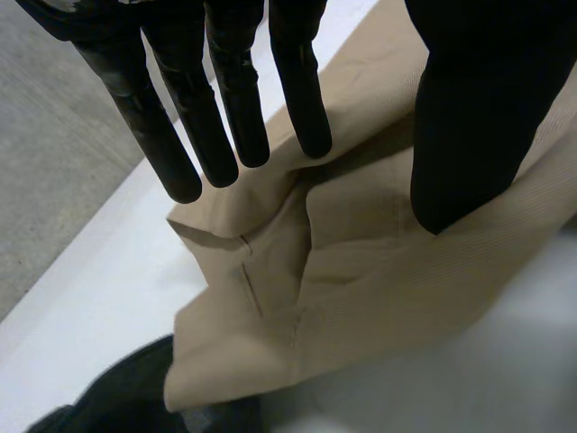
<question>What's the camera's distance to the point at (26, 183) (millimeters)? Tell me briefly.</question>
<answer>483 mm.</answer>
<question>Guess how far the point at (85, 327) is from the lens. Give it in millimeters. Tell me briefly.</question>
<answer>296 mm, roughly.</answer>
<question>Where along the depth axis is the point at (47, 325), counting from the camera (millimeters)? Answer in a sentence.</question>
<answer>I'd estimate 356 mm.</answer>
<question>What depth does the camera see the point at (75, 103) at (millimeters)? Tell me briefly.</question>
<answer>Estimated at 515 mm.</answer>
